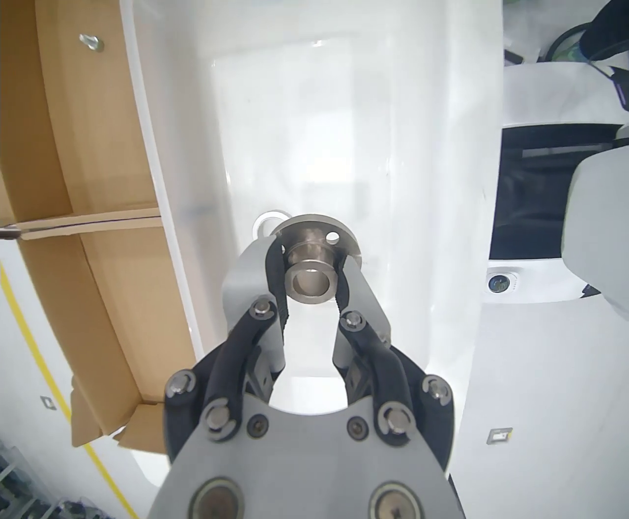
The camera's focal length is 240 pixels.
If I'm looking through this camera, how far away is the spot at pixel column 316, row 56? Looks like 208 mm.
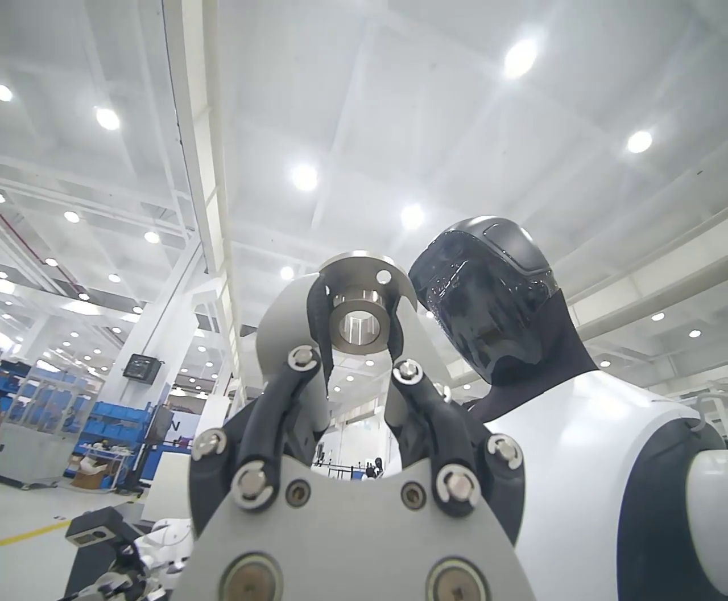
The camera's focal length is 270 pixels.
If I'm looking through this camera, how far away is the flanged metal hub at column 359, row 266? Looks like 127 mm.
